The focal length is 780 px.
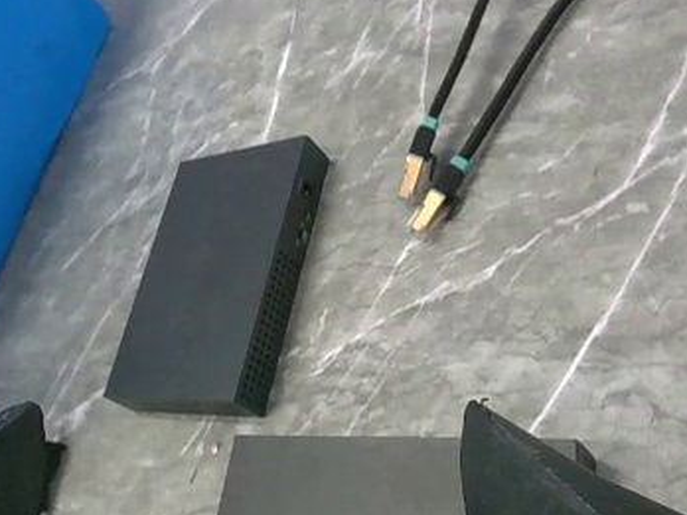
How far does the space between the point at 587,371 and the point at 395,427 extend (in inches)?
3.35

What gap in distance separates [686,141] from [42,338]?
0.411m

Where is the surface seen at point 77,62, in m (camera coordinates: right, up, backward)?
(-0.228, 0.167, -0.664)

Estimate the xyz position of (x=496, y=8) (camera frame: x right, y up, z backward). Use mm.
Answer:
(82, 135, -446)

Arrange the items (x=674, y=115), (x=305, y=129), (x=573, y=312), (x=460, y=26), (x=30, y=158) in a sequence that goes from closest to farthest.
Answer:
1. (x=573, y=312)
2. (x=674, y=115)
3. (x=460, y=26)
4. (x=305, y=129)
5. (x=30, y=158)

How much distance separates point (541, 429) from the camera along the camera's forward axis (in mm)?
311

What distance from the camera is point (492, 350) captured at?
1.118 ft

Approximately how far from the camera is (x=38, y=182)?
24.91 inches

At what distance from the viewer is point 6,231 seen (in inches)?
23.77

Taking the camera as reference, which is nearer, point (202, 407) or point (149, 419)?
point (202, 407)

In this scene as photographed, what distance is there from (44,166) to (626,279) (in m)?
0.485

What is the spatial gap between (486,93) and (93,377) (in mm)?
287

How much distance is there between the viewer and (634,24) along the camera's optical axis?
39.0 cm

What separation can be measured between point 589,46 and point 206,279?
0.226 metres

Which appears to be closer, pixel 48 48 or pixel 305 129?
pixel 305 129

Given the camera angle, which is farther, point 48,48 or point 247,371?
point 48,48

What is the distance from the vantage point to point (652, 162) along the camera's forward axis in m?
0.347

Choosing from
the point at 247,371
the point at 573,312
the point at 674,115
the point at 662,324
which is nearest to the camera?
the point at 662,324

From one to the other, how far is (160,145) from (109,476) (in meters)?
0.248

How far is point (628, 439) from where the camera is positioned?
293 mm

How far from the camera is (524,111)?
39.9cm

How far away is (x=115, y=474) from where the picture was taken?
1.388 feet

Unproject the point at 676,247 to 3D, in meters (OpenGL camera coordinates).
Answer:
(0.131, 0.003, -0.322)
